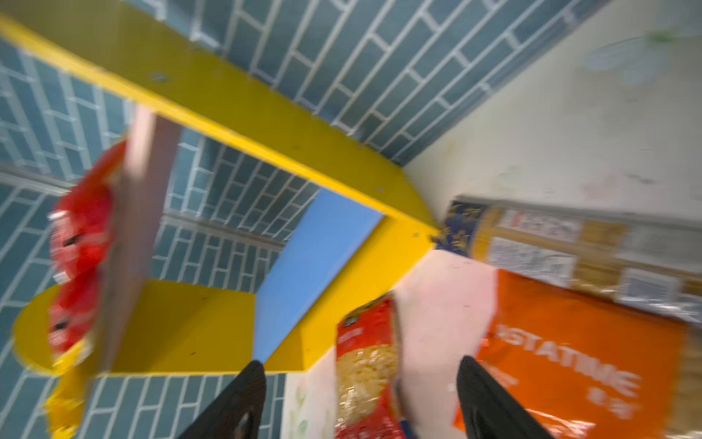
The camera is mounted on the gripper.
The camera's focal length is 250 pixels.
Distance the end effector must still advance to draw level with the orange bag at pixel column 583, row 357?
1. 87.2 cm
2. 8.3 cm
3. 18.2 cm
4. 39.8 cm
2
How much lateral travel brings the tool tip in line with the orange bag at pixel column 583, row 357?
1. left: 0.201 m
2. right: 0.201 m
2
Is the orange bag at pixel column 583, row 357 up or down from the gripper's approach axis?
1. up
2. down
2
